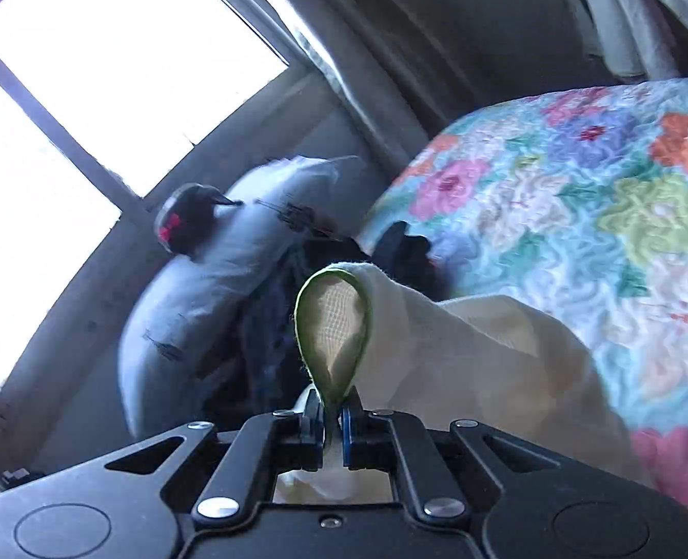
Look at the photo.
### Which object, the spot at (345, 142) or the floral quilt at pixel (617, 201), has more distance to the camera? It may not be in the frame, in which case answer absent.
The spot at (345, 142).

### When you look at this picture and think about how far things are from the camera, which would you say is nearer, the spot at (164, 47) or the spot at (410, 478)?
The spot at (410, 478).

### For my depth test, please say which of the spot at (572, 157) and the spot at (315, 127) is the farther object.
The spot at (315, 127).

